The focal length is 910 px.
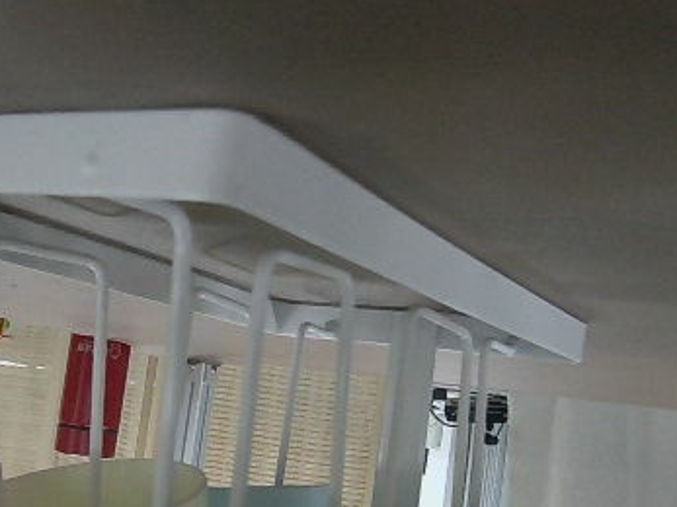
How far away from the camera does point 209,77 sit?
13.0cm

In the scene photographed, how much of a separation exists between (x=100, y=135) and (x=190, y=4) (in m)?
0.050

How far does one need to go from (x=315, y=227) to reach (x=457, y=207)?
0.122ft

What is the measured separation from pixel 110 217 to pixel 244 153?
116 millimetres

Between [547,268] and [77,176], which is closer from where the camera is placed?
[77,176]

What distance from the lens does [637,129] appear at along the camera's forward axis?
131 mm

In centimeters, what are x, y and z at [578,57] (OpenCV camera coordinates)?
(2.8, -2.3, 11.0)

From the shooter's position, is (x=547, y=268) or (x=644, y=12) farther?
(x=547, y=268)

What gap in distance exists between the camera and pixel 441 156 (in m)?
0.154

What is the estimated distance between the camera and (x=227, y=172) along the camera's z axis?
140 mm

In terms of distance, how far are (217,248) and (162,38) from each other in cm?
15.0

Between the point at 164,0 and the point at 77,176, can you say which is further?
the point at 77,176

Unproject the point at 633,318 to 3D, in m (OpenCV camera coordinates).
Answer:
(0.097, 0.022, 0.305)

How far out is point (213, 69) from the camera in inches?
4.99

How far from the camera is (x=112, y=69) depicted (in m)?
0.132

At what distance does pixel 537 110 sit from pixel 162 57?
51mm

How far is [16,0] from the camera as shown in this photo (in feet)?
0.369

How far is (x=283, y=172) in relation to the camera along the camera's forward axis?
5.97 inches

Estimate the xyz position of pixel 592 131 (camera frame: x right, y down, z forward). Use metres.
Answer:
(0.036, -0.017, 0.134)

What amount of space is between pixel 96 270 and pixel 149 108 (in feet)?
0.389

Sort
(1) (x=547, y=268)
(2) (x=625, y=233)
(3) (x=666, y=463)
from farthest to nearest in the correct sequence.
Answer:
(3) (x=666, y=463)
(1) (x=547, y=268)
(2) (x=625, y=233)

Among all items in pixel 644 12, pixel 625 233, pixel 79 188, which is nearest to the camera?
pixel 644 12

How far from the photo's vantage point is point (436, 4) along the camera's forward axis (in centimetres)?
10.1
